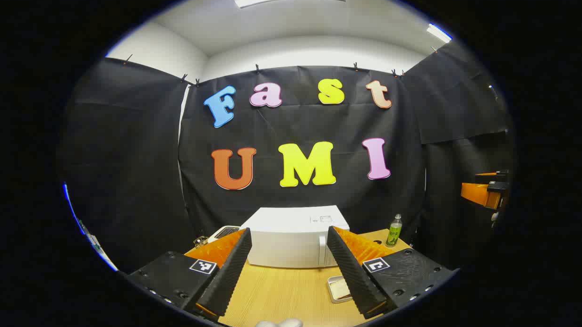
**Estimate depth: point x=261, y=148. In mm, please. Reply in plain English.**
It's about 899 millimetres away.

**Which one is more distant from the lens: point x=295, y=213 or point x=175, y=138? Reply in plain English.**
Looks like point x=175, y=138.

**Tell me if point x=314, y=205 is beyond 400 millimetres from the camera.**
Yes

